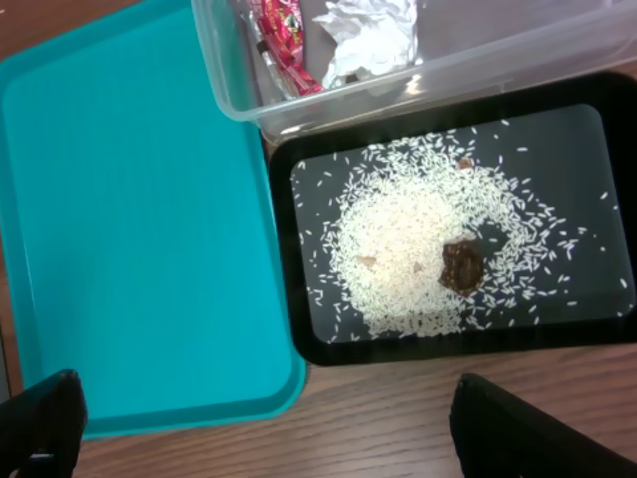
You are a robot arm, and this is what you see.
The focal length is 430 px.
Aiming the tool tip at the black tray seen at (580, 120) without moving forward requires 241 mm right and 17 mm up.
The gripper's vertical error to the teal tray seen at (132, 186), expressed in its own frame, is 64 mm down.
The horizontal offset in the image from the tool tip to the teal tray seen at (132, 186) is 138 mm left.
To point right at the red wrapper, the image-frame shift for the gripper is up.
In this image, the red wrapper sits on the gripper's right.
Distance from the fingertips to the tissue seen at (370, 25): 314 mm.
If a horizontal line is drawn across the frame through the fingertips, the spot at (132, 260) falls above it.
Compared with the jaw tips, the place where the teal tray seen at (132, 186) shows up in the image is higher.
